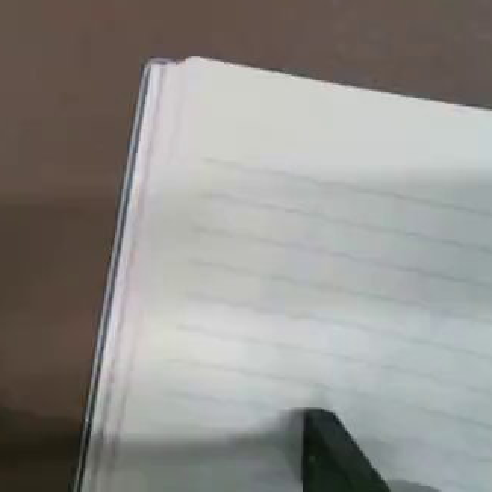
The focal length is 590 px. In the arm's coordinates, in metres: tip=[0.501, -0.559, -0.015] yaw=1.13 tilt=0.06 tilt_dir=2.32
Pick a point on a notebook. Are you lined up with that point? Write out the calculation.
Notebook: pixel (414, 267)
Spot straight below the gripper: (135, 412)
Offset right in the image ≈ 0.066 m
Offset up in the image ≈ 0.041 m
Image right, in the arm's axes = (cos(yaw), sin(yaw)) = (cos(1.13), sin(1.13)) = (0.427, 0.904)
Image up, in the arm's axes = (-sin(yaw), cos(yaw)) = (-0.904, 0.427)
Move = offset right · image right + offset up · image up = 0.066 · (0.427, 0.904) + 0.041 · (-0.904, 0.427) = (-0.009, 0.077) m
Goal = tip + move = (0.501, -0.559) + (-0.009, 0.077) = (0.492, -0.482) m
Length of the move = √((-0.009)² + 0.077²) = 0.078 m
Lined up (within 0.02 m)? 0.078 ≥ 0.02, so no
